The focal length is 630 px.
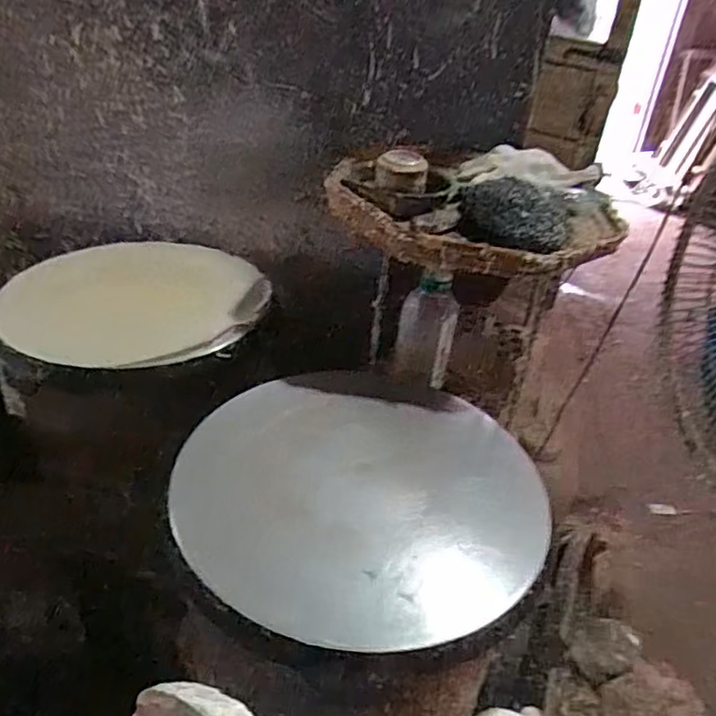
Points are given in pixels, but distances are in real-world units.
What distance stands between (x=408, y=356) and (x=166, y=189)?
0.580m

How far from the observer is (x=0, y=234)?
49.38 inches

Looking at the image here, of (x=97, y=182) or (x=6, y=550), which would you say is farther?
(x=97, y=182)

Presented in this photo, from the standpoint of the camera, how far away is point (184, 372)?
0.828 meters

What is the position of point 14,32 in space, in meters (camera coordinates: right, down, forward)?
(-0.595, -0.564, 1.092)

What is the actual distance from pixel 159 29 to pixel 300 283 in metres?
0.494

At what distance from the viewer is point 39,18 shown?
1067 mm

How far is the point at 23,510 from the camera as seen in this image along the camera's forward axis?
0.996m

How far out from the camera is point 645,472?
2.294 metres

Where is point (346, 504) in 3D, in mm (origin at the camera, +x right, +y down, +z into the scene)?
(-11, 146, 627)

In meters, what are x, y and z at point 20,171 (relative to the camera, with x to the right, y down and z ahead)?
(-0.649, -0.358, 1.214)

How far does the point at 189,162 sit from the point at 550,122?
1979 millimetres

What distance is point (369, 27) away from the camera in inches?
37.97

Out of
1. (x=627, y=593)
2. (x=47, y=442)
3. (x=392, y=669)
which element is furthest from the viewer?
(x=627, y=593)

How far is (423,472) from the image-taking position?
2.207 feet

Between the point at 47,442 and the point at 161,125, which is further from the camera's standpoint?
the point at 161,125

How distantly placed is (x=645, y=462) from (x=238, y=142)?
6.336ft

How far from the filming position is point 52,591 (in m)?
1.043

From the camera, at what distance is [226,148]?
1.121 m

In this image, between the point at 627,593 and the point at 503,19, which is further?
the point at 627,593

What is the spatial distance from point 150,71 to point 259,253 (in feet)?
1.174

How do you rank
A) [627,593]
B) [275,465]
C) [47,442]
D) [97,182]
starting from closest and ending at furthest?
[275,465], [47,442], [97,182], [627,593]

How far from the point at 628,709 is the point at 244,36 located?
59.49 inches
